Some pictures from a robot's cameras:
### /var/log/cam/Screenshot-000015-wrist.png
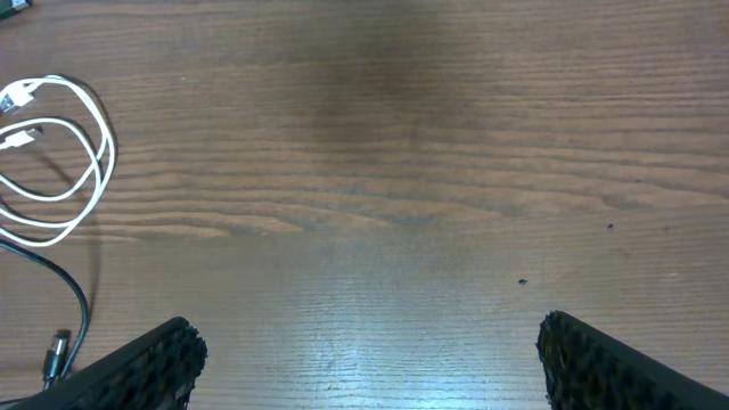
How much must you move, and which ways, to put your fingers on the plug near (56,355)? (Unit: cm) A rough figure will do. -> Left 25 centimetres, down 17 centimetres and forward 14 centimetres.
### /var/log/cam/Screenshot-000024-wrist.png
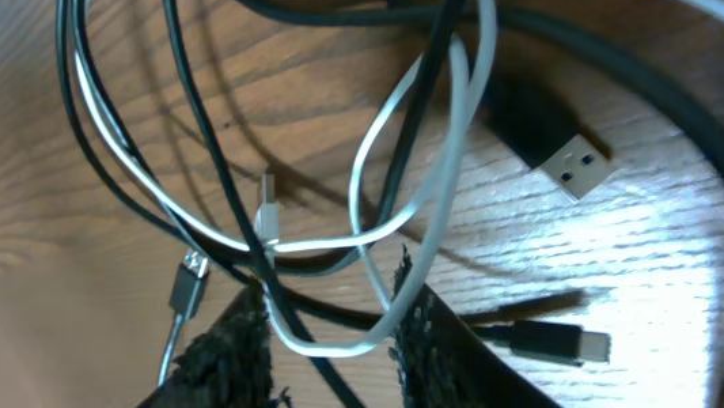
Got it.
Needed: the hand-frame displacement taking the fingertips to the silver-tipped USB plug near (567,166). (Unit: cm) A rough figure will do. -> Right 6 centimetres, up 2 centimetres and forward 3 centimetres.
